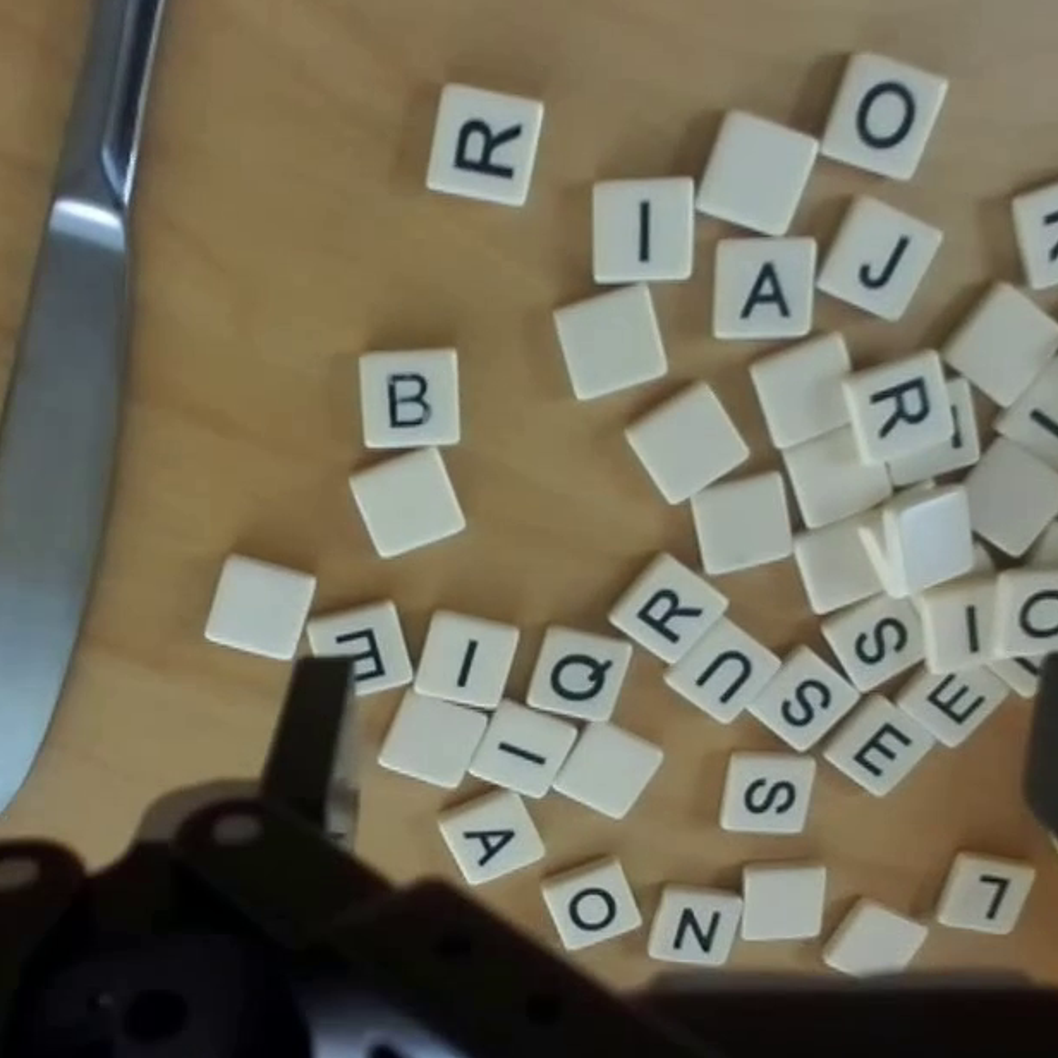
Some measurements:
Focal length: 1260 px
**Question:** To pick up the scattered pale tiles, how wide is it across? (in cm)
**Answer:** The estimated width of the scattered pale tiles is 1.9 centimetres.

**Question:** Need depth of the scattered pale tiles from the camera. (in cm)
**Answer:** The scattered pale tiles are at a depth of 23.7 centimetres.

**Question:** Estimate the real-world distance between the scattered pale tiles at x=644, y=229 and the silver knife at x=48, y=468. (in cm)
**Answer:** Going straight from the scattered pale tiles to the silver knife covers 12.3 centimetres.

